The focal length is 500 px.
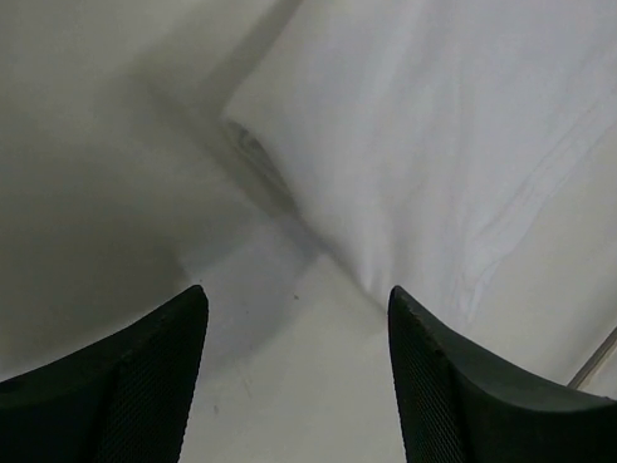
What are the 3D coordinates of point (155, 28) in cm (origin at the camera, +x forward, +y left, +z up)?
(12.3, 3.8, 5.1)

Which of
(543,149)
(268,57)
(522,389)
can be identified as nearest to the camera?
(522,389)

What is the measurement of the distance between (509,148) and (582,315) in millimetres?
229

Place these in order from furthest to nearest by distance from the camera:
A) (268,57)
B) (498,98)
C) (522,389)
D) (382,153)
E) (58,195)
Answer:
1. (498,98)
2. (382,153)
3. (268,57)
4. (58,195)
5. (522,389)

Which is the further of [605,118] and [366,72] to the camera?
[605,118]

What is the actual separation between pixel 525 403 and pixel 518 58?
0.18m

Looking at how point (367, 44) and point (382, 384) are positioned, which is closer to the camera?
point (367, 44)

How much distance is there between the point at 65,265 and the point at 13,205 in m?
0.02

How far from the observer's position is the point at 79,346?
0.14 m

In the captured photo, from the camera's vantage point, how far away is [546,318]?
337mm

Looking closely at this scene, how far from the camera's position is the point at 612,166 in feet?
1.04

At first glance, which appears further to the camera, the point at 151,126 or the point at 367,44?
the point at 367,44

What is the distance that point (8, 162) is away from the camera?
0.375ft

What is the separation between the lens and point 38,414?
0.06 meters

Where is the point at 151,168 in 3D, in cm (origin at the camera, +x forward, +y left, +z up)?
(13.5, 4.3, 1.7)

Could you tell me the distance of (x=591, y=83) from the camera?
243 mm

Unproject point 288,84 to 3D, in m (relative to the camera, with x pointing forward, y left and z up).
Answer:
(0.151, 0.006, 0.045)

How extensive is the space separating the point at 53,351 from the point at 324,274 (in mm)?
96

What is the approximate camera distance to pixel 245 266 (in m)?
0.17

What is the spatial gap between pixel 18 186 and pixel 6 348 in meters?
0.04

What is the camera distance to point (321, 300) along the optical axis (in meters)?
0.19

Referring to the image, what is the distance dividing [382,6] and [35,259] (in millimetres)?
126

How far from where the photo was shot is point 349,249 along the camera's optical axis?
0.19 m
